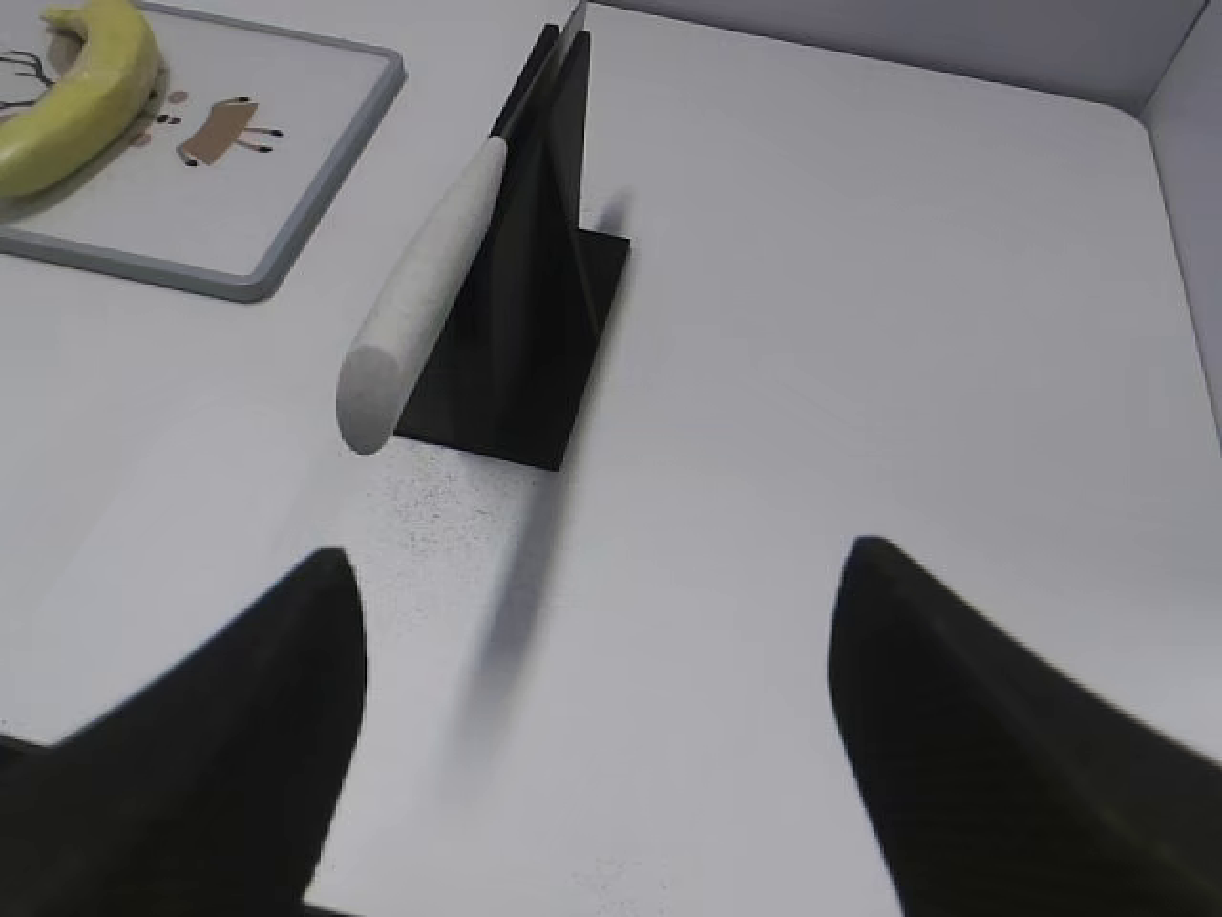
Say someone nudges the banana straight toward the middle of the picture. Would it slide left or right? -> Right
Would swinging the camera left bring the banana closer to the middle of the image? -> Yes
